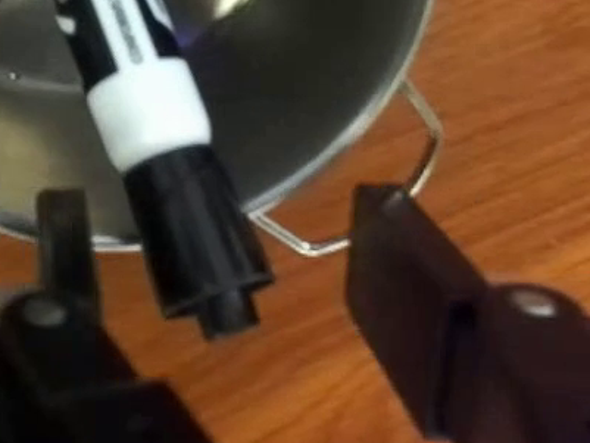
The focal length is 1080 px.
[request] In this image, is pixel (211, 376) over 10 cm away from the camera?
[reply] Yes.
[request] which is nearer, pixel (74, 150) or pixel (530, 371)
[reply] pixel (530, 371)
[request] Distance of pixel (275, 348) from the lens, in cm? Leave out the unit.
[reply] 27.3
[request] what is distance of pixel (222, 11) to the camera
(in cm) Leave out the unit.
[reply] 22.8
